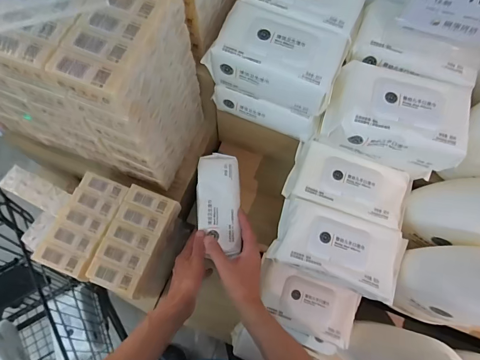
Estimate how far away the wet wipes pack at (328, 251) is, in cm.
51.5
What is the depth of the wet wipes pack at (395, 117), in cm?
48.4
